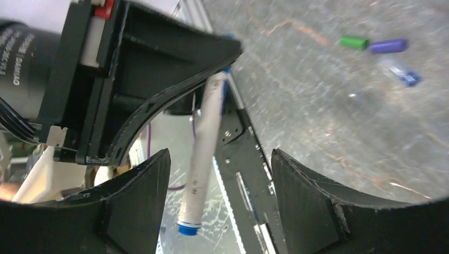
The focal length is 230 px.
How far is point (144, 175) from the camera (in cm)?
9.8
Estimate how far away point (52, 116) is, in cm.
10.7
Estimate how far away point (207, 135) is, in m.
0.149
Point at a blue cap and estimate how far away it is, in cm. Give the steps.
Location: (186, 230)
Opposite edges: (178, 229), (196, 232)
Size in the image = sqrt((196 - 178)**2 + (232 - 229)**2) = 18 px
Actual size ~ 1.2 cm
Depth = focal length * actual size / size in the image = 230 * 1.2 / 18 = 15.3 cm
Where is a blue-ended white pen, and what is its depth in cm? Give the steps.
Location: (189, 217)
Opposite edges: (187, 235), (217, 73)
Size in the image = sqrt((217 - 187)**2 + (235 - 73)**2) = 165 px
Actual size ~ 11.0 cm
Depth = focal length * actual size / size in the image = 230 * 11.0 / 165 = 15.3 cm
